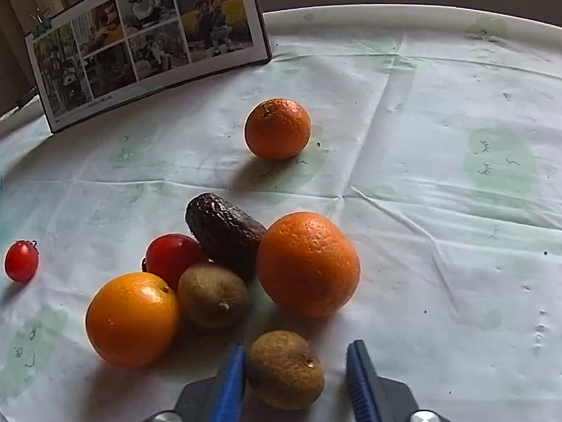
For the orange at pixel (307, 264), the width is 3 centimeters.
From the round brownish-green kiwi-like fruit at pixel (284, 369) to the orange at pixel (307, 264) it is 4 centimeters.
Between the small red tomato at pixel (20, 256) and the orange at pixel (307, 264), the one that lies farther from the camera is the small red tomato.
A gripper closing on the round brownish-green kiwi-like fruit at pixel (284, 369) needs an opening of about 2 centimeters.
